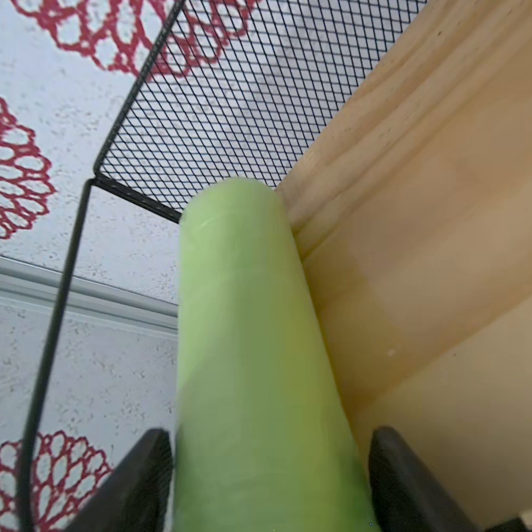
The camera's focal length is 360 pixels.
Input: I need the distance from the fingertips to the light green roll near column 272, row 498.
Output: 2.3 cm
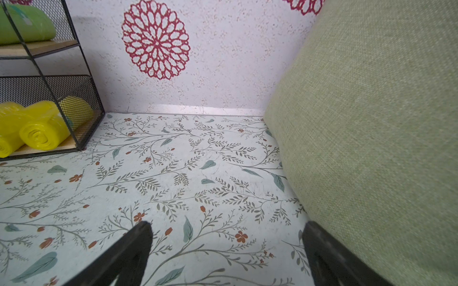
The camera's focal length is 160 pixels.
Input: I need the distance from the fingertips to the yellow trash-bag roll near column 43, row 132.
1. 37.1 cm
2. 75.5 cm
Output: 1
